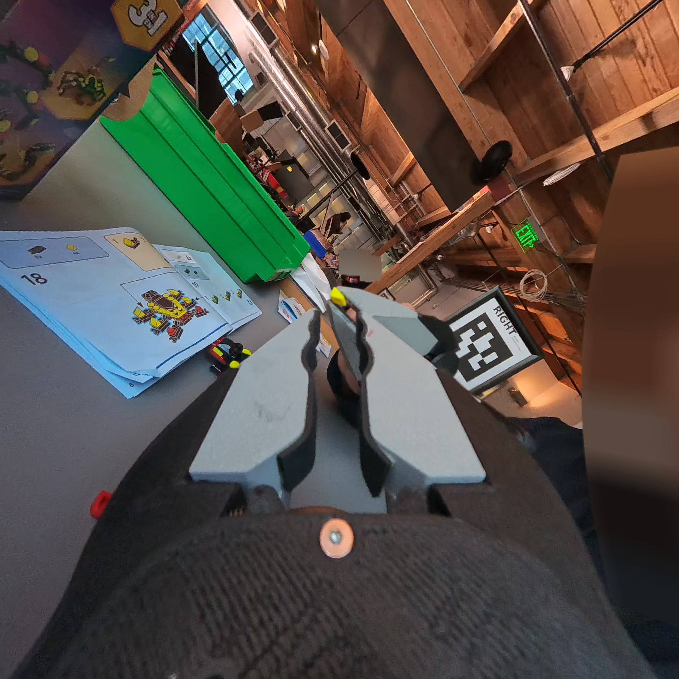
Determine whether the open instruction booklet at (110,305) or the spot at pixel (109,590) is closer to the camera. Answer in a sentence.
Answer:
The spot at pixel (109,590) is nearer.
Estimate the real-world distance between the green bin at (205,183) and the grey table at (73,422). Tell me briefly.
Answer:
Best guess: 35.7 cm.
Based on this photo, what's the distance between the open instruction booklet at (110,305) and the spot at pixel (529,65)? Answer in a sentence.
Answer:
The distance is about 422.4 cm.
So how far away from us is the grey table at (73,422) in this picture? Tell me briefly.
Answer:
Depth: 11.5 cm.
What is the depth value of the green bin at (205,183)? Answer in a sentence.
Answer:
The green bin at (205,183) sits about 37.3 cm away.
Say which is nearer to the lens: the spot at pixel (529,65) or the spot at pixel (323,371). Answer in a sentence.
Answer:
I'd say the spot at pixel (323,371).
